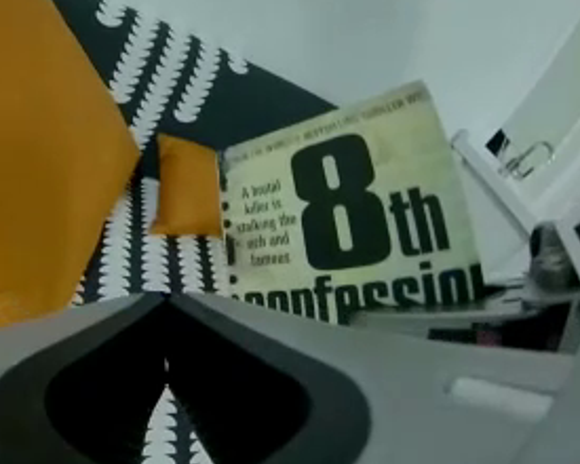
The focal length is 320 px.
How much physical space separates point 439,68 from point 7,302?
3.525 feet

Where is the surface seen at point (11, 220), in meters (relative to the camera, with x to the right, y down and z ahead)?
(-0.259, 0.005, 0.230)

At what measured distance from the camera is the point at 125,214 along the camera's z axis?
50.7 centimetres

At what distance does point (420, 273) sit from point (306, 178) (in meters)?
0.093

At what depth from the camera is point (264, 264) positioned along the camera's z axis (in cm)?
23.7

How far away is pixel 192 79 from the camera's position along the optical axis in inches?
20.06

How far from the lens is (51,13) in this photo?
0.272 metres

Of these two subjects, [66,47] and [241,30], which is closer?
[66,47]

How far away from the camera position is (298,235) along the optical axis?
0.748 feet

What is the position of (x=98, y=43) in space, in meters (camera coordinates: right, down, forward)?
(-0.292, -0.297, 0.378)

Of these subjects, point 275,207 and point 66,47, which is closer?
point 275,207

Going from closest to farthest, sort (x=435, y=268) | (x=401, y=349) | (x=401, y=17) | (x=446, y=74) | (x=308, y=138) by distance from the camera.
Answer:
(x=401, y=349), (x=435, y=268), (x=308, y=138), (x=401, y=17), (x=446, y=74)

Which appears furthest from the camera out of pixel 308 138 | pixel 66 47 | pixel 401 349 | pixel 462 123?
pixel 462 123

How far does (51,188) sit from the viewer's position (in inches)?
11.12

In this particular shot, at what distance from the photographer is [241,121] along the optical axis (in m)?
0.615

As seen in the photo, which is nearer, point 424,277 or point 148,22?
point 424,277

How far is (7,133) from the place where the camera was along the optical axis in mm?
219

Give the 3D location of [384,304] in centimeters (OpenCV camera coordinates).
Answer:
(5.7, 4.4, 20.6)

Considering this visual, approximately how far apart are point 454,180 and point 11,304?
0.387 metres

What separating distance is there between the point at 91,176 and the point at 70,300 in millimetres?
166

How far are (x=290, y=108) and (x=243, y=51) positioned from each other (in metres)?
0.164

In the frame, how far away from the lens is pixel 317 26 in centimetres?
59.6

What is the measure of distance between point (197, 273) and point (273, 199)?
34.6 cm
